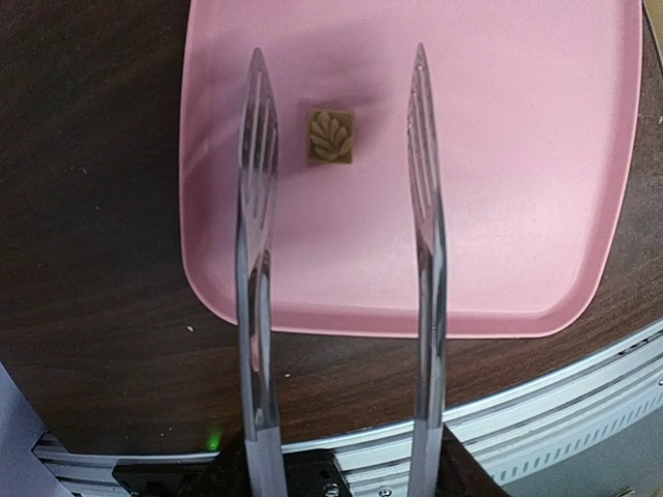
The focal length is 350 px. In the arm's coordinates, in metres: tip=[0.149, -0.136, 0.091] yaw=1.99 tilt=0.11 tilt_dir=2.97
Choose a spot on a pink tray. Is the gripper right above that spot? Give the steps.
Pink tray: pixel (537, 78)
Going straight down, the gripper lands at: (334, 314)
Error right in the picture ≈ 0.099 m
Error up in the picture ≈ 0.118 m
Picture right, in the arm's axes = (cos(yaw), sin(yaw)) = (cos(1.99), sin(1.99)) = (-0.407, 0.913)
Picture up, in the arm's axes = (-sin(yaw), cos(yaw)) = (-0.913, -0.407)
Move = error right · picture right + error up · picture up = 0.099 · (-0.407, 0.913) + 0.118 · (-0.913, -0.407) = (-0.148, 0.042) m
New position = tip + move = (0.149, -0.136) + (-0.148, 0.042) = (0.001, -0.094) m
Length of the move = √((-0.148)² + 0.042²) = 0.154 m
Lined up (within 0.02 m)? 0.154 ≥ 0.02, so no
